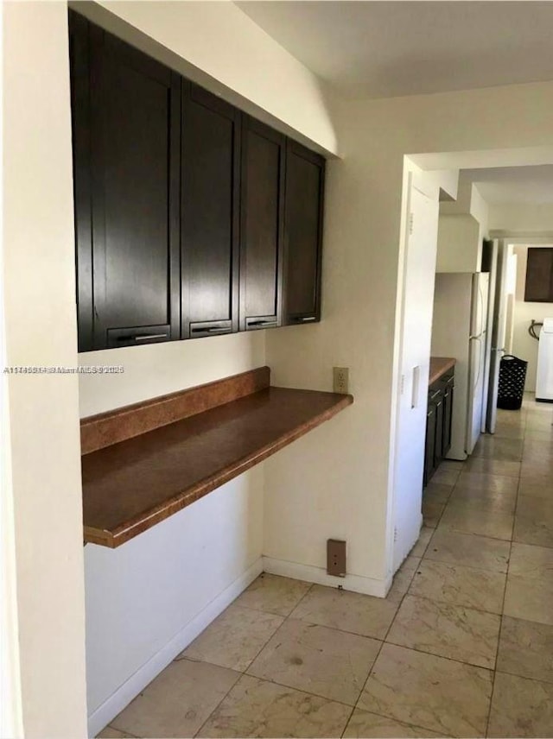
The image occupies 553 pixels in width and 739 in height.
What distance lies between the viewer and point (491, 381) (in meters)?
6.51

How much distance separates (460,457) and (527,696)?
3221 millimetres

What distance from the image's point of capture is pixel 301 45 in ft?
7.30

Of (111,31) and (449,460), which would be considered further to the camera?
(449,460)

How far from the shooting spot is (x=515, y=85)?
255 centimetres

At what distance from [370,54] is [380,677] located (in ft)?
7.79

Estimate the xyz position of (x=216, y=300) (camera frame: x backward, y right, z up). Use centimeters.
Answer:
(-210, -20, 23)

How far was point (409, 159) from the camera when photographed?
287 cm

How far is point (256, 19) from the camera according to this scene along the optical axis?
2035 mm

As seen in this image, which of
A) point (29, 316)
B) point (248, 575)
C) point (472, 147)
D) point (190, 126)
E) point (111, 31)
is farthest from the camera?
point (248, 575)

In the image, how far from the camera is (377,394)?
9.76ft

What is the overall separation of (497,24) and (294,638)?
96.7 inches

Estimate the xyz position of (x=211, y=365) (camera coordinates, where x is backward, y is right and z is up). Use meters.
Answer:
(-2.71, -0.28, 0.02)

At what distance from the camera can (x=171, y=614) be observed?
2514mm

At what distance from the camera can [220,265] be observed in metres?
2.11

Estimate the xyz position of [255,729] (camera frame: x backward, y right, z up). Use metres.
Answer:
(-2.16, -0.07, -1.24)

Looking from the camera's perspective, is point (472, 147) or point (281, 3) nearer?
point (281, 3)

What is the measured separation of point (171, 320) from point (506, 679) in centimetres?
192

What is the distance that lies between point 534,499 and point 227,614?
8.83 ft

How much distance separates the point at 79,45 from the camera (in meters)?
1.41

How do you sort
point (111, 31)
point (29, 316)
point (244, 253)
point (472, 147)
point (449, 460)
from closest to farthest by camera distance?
point (29, 316) < point (111, 31) < point (244, 253) < point (472, 147) < point (449, 460)

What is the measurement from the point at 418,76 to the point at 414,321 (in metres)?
1.18

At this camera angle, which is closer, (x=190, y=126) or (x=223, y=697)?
(x=190, y=126)
